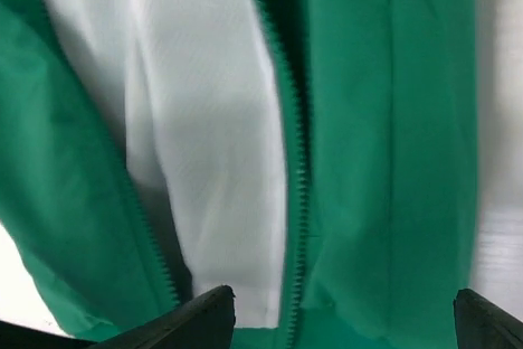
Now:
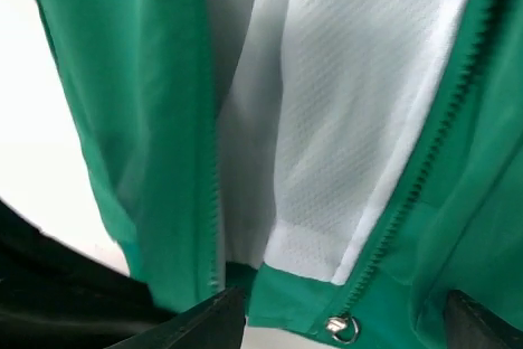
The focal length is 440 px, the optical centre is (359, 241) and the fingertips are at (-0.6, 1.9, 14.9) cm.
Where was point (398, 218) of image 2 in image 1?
[300, 255]
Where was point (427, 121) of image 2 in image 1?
[288, 170]
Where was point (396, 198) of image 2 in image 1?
[291, 239]
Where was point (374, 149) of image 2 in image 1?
[259, 204]
